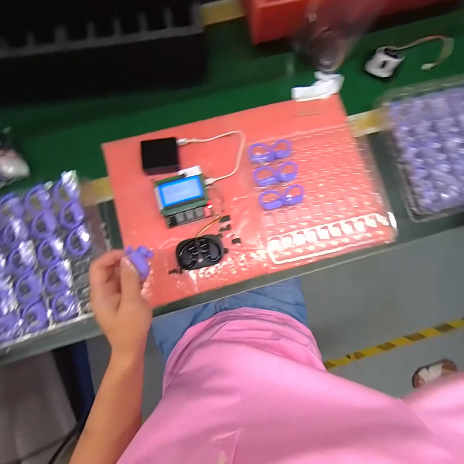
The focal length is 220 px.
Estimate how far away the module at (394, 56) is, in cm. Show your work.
Opposite edges: (364, 67), (453, 47)
Real size ≈ 20.3 cm
Size in the image = sqrt((453 - 364)^2 + (67 - 47)^2) = 91 px
Depth = focal length * real size / size in the image = 220 * 20.3 / 91 = 49.1 cm
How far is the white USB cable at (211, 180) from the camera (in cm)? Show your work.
Opposite edges: (176, 142), (245, 142)
Real size ≈ 14.1 cm
Size in the image = 245 - 176 = 69 px
Depth = focal length * real size / size in the image = 220 * 14.1 / 69 = 45.0 cm
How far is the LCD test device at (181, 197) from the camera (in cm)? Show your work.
Opposite edges: (185, 169), (199, 219)
Real size ≈ 10.0 cm
Size in the image = sqrt((199 - 185)^2 + (219 - 169)^2) = 52 px
Depth = focal length * real size / size in the image = 220 * 10.0 / 52 = 42.3 cm
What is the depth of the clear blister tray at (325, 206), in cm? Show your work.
Opposite edges: (259, 217), (382, 189)
Real size ≈ 25.0 cm
Size in the image = sqrt((382 - 259)^2 + (217 - 189)^2) = 126 px
Depth = focal length * real size / size in the image = 220 * 25.0 / 126 = 43.7 cm
